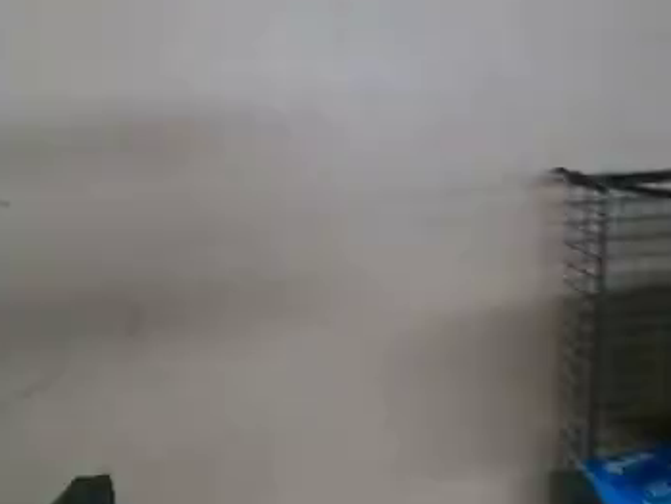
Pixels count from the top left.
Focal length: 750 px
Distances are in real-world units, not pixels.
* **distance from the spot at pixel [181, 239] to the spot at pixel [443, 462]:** 224 mm
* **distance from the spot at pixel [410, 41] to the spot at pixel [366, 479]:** 279 mm
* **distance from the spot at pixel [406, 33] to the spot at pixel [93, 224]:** 212 mm
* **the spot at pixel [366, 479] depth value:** 490 mm
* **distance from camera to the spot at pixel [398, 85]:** 439 mm
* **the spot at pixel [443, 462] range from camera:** 494 mm
